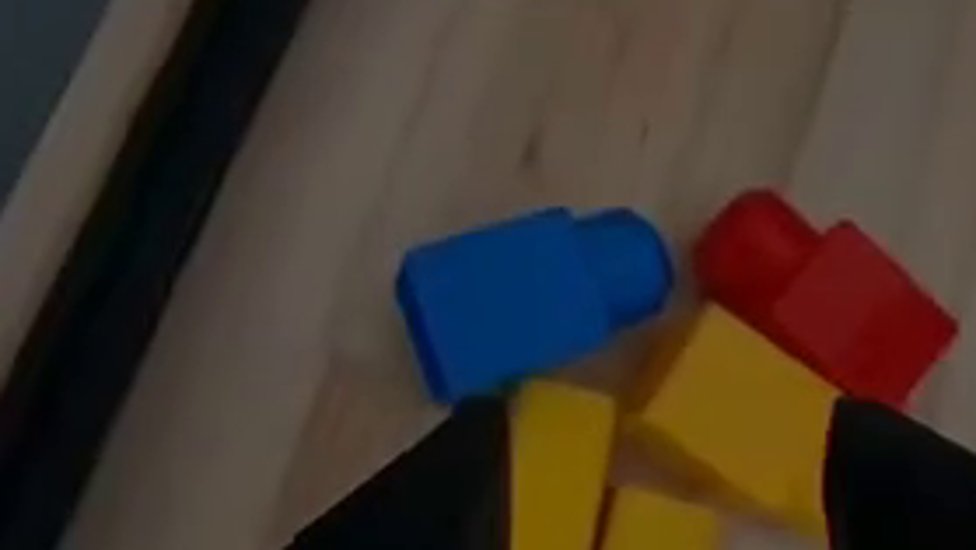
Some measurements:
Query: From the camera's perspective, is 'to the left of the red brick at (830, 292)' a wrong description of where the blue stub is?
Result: no
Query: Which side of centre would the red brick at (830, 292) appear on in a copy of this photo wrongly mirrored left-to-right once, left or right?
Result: left
